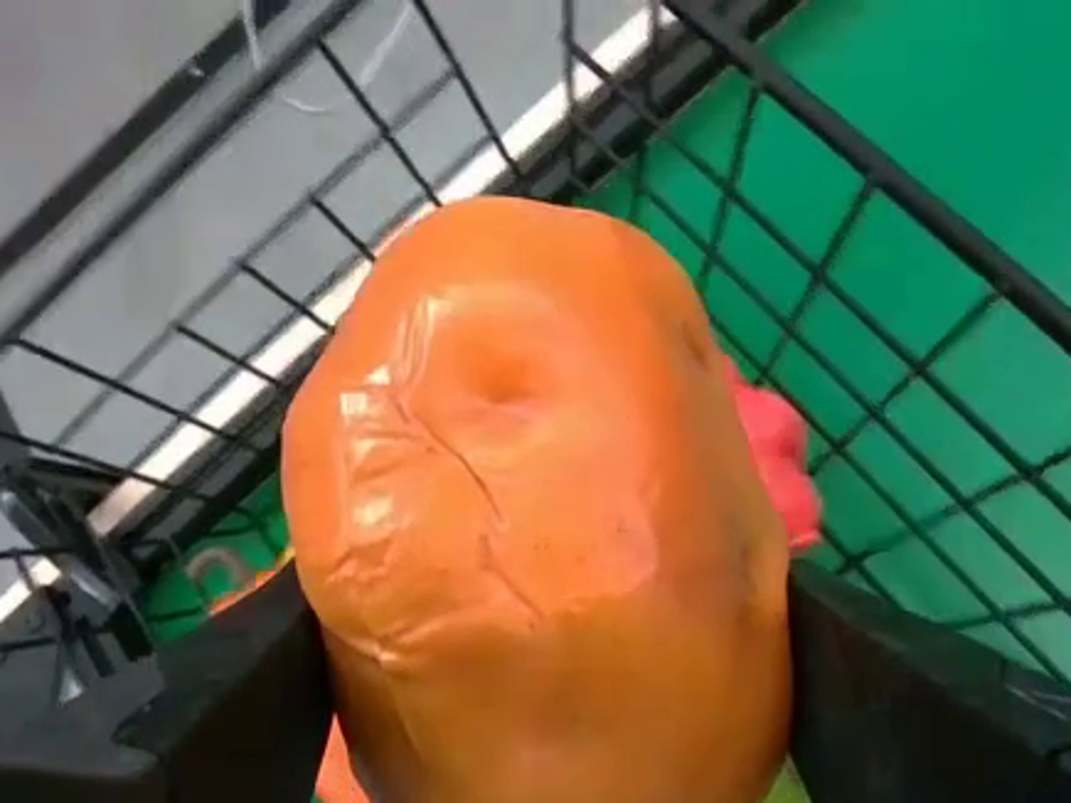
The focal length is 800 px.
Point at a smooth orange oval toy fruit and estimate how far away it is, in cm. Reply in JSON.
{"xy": [540, 533], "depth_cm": 8.1}
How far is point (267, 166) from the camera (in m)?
1.377
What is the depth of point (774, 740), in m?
0.092
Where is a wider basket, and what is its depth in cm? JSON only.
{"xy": [912, 311], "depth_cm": 25.1}
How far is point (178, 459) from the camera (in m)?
0.301
